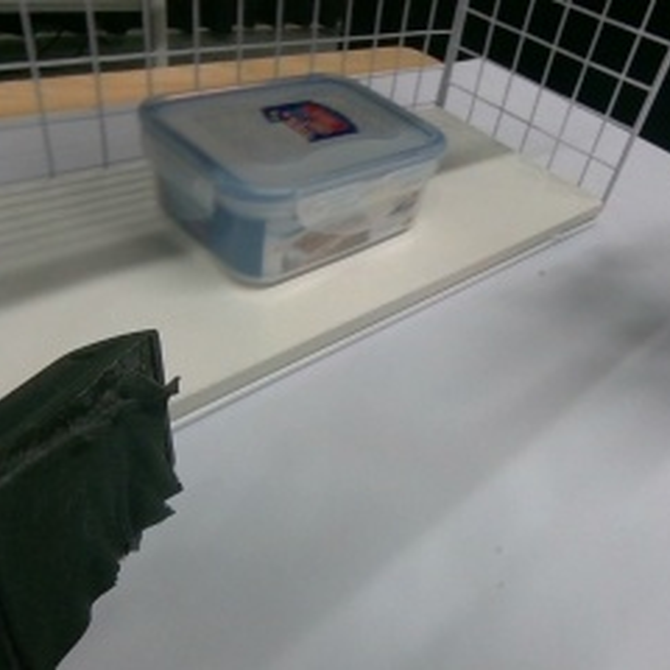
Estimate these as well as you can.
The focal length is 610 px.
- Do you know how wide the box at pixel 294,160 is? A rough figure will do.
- 5 in
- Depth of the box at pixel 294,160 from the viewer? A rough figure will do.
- 10 in
